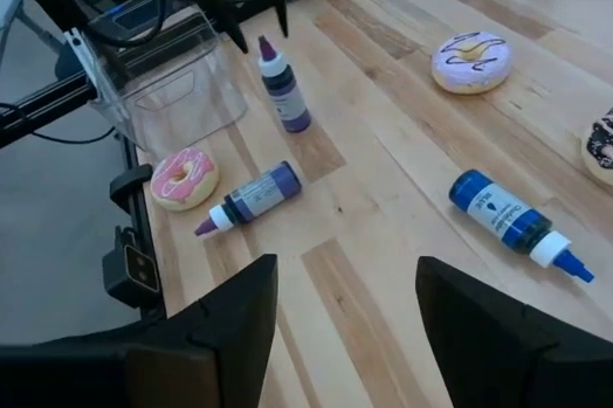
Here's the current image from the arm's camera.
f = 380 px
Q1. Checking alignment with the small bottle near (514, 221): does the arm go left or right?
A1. right

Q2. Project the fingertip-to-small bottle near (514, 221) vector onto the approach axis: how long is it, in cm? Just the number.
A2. 17.3

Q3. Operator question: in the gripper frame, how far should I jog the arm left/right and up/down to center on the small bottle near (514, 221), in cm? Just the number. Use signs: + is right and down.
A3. [14.5, 5.7]

